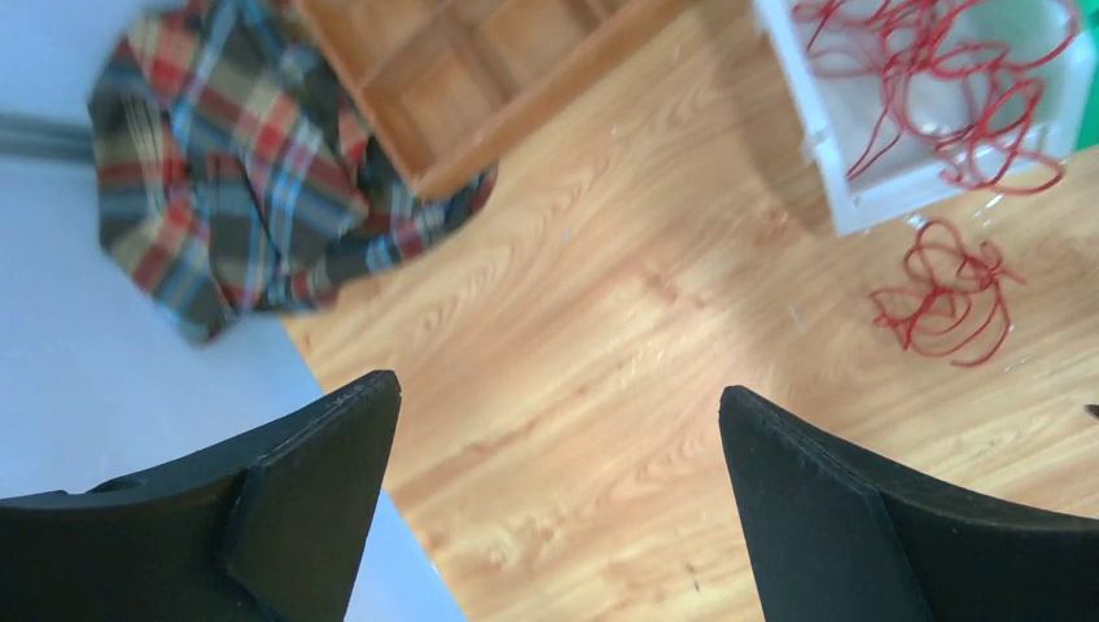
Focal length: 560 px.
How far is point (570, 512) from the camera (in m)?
0.462
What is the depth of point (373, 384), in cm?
13.1
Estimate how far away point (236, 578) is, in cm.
7.6
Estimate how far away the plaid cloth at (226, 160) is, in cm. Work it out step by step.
Actual size ~ 27.7 cm
Opposite edges: (108, 64), (365, 274)
Apparent size = sqrt((365 - 108)**2 + (274 - 64)**2) = 332 px
Depth = focal length * actual size / apparent size = 560 * 27.7 / 332 = 46.7 cm
